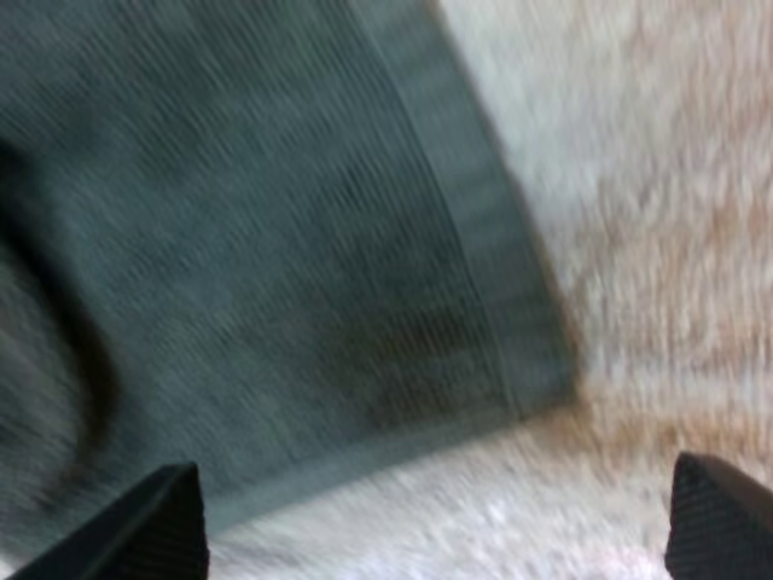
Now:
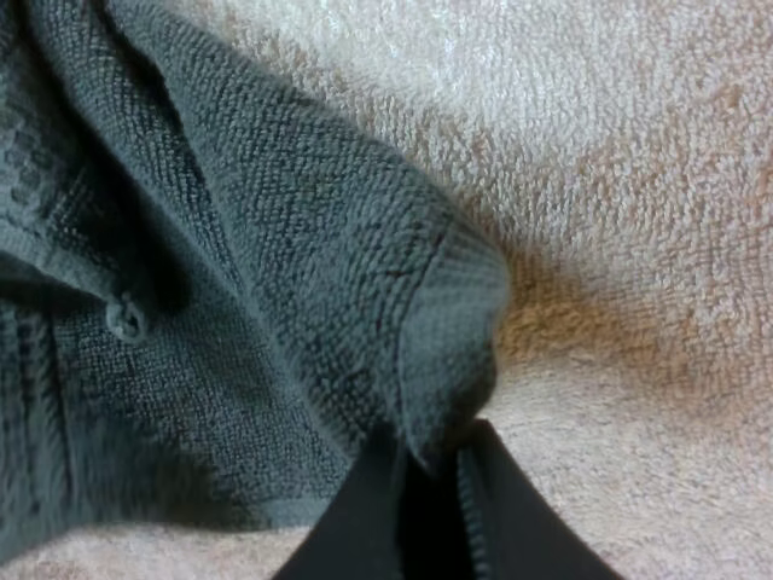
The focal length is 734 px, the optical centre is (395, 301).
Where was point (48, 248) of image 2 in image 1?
out of view
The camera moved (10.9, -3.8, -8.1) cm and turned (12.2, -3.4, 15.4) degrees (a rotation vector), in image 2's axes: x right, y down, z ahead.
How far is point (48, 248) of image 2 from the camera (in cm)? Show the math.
In image 1: out of view, so can't triangulate
Depth: about 15.7 cm
